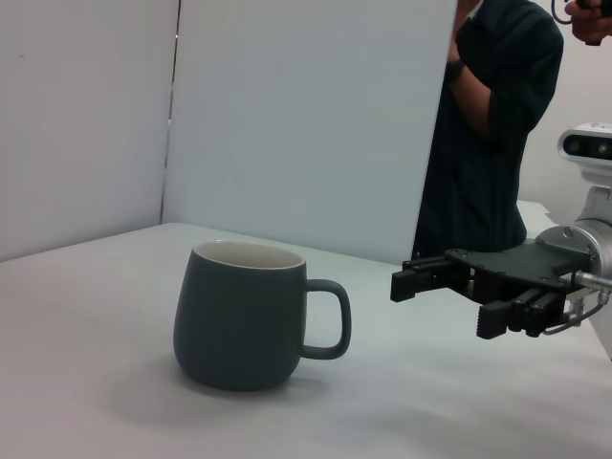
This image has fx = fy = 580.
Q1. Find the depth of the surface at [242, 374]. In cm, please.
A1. About 38.6 centimetres

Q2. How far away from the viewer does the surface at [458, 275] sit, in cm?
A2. About 36.5 centimetres

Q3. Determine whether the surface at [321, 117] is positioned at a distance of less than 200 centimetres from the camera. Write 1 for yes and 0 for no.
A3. 1

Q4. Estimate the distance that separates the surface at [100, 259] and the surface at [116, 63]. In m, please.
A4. About 0.242 metres

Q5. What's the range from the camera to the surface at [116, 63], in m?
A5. About 0.716 metres

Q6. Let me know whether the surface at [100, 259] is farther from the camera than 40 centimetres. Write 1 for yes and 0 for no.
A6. 1

